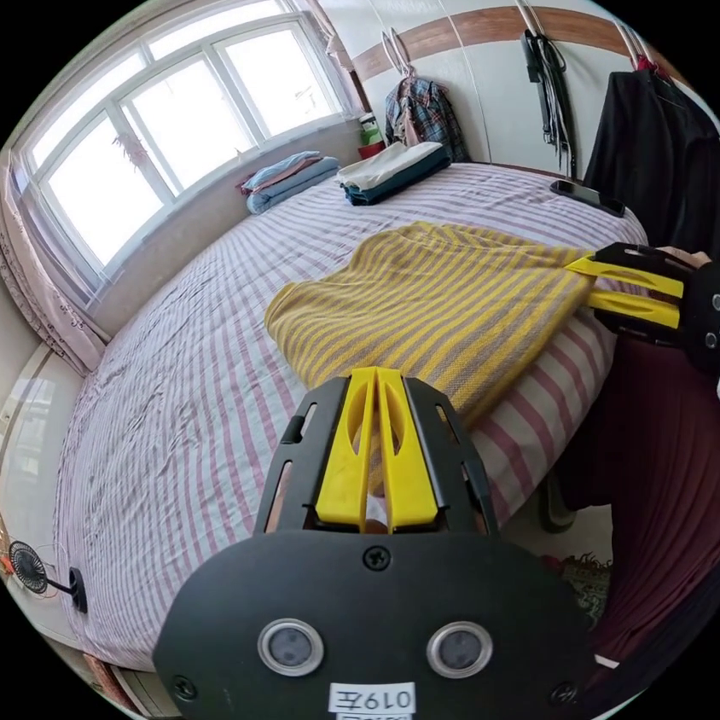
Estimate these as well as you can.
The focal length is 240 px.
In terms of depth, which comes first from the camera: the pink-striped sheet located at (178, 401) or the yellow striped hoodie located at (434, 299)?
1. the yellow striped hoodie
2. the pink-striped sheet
1. the yellow striped hoodie
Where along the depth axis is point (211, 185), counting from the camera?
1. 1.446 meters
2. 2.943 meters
1. 1.446 meters
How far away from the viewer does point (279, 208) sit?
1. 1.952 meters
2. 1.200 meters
2. 1.200 meters
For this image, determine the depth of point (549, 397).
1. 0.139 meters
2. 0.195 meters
2. 0.195 meters
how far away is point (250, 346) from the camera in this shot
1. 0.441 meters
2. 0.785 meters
1. 0.441 meters
